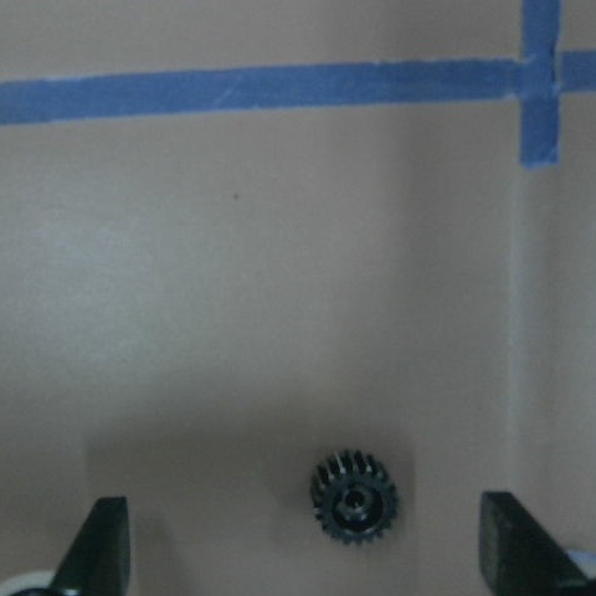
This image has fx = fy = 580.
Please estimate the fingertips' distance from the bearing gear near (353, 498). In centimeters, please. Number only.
1.7
